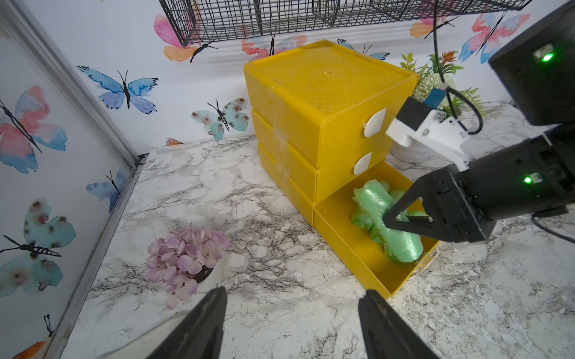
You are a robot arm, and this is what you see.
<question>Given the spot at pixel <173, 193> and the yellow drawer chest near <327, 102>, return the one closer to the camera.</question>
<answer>yellow drawer chest near <327, 102></answer>
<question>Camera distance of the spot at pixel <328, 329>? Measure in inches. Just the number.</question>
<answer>11.5</answer>
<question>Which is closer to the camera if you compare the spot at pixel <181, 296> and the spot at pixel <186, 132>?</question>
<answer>spot at pixel <181, 296></answer>
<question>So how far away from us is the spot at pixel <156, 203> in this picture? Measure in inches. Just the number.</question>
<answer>17.5</answer>
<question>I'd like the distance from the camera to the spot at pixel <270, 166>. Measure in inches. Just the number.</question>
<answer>17.2</answer>
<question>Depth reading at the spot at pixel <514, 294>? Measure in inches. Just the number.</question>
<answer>12.2</answer>
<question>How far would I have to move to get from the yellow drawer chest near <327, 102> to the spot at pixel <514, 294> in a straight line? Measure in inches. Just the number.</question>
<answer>15.8</answer>
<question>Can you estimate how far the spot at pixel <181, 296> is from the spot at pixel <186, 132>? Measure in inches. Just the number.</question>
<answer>16.4</answer>
